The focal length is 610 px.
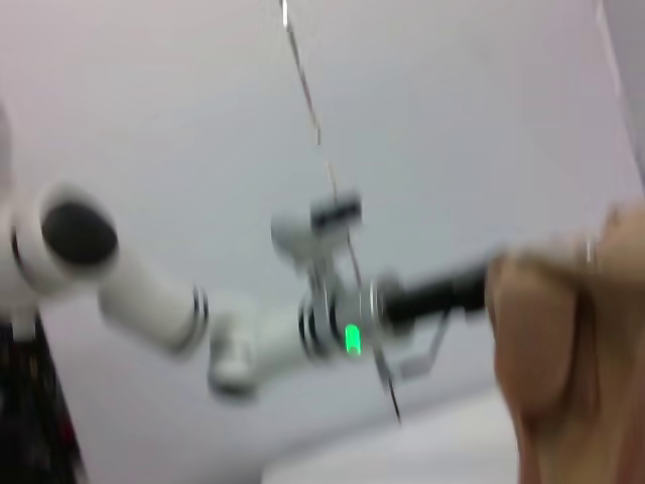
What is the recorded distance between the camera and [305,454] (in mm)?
791

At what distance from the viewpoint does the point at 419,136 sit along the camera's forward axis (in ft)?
2.713

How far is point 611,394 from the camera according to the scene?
0.941 ft

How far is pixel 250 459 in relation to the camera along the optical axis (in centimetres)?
81.7

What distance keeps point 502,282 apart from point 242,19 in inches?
24.58

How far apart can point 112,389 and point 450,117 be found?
22.78 inches

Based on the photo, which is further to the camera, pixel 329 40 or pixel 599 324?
pixel 329 40

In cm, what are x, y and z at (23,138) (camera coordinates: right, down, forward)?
(-40.7, -14.0, 82.1)

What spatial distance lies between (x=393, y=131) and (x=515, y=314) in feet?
1.801

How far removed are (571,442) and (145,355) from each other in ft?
2.054

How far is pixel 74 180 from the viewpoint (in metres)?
0.825

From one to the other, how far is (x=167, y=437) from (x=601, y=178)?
2.210 ft

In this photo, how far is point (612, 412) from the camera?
0.284 metres

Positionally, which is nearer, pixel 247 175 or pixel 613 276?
pixel 613 276

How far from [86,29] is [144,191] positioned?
0.739 feet

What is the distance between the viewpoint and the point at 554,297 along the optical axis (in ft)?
0.982

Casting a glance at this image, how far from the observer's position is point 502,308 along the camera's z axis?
0.315 m

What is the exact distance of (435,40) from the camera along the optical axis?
2.692 feet

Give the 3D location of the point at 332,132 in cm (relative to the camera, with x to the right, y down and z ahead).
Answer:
(0.4, -15.0, 82.7)

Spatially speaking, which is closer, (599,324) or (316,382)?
(599,324)

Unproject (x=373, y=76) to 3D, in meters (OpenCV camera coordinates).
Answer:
(0.059, -0.225, 0.823)
